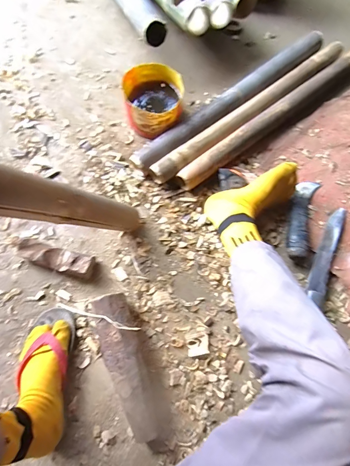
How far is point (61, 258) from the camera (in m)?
0.61
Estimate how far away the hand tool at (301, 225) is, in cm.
66.1
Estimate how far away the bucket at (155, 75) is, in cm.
75.0
